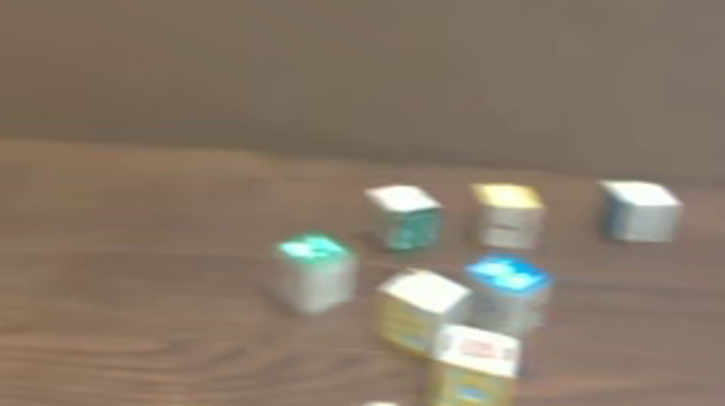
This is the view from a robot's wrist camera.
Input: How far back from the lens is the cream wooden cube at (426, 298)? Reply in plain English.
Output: The range from the camera to the cream wooden cube at (426, 298) is 39.1 centimeters.
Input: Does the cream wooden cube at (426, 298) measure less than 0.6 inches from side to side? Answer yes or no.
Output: No
